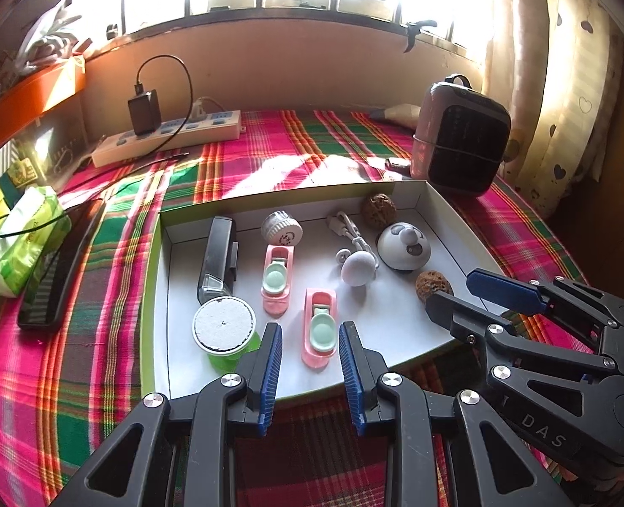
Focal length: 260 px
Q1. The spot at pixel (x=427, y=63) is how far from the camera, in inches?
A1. 16.4 inches

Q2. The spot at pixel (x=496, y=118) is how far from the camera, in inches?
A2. 8.0 inches

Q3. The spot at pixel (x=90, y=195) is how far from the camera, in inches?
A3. 9.7 inches

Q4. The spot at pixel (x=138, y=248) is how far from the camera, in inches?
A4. 7.5 inches

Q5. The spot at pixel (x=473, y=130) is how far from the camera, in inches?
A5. 8.5 inches

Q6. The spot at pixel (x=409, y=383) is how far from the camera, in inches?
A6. 2.9 inches

